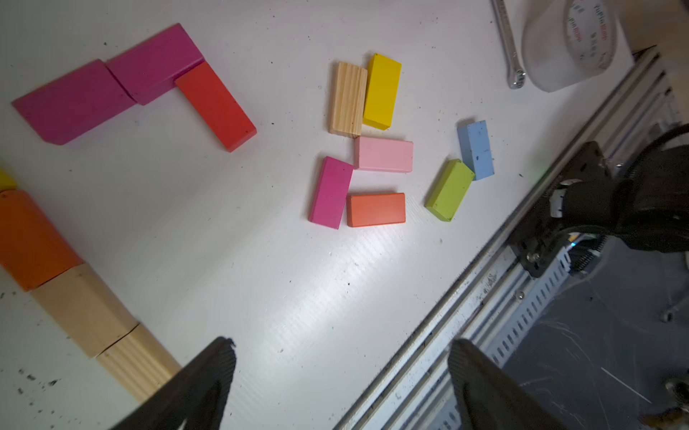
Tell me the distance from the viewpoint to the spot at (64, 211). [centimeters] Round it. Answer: 18
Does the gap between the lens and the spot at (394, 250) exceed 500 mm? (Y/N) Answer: N
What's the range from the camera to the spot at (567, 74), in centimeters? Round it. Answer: 28
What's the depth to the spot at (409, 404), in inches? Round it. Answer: 11
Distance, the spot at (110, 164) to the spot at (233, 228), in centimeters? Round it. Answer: 10
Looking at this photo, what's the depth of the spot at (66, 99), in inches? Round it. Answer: 7
